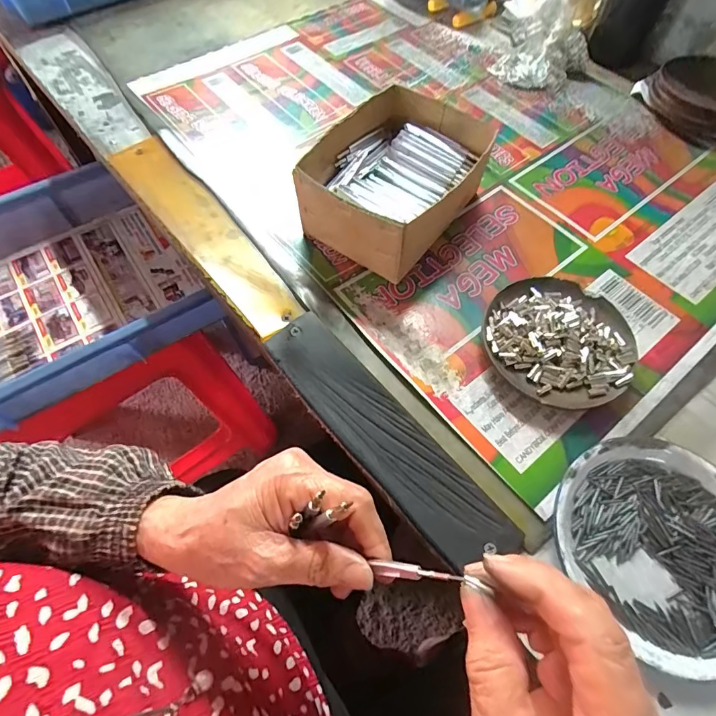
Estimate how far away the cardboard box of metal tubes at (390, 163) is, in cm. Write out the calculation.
Endpoints: (451, 105), (327, 246)
Physical span ≈ 16.9 cm
Apparent span = √((451 - 327)² + (246 - 105)²) = 188 px
Focal length ≈ 430 px
Depth = focal length × physical span / apparent span = 430 × 16.9 / 188 = 38.7 cm
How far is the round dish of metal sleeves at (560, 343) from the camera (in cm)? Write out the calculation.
Endpoints: (483, 341), (636, 341)
Physical span ≈ 12.2 cm
Apparent span = 636 - 483 = 153 px
Depth = focal length × physical span / apparent span = 430 × 12.2 / 153 = 34.3 cm
